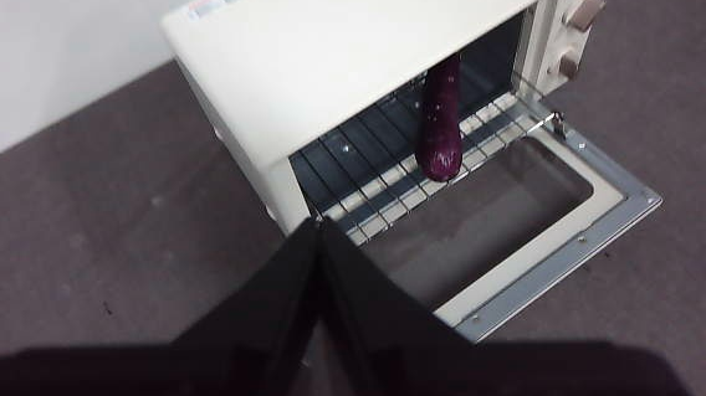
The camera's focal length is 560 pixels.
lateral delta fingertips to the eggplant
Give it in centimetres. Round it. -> right: 11cm
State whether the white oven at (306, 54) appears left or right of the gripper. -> left
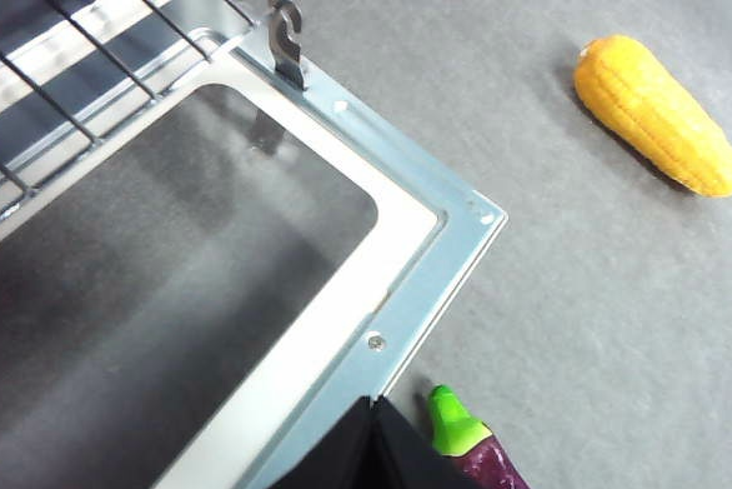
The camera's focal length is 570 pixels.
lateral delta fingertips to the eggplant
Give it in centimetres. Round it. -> right: 4cm
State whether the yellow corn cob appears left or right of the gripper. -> right
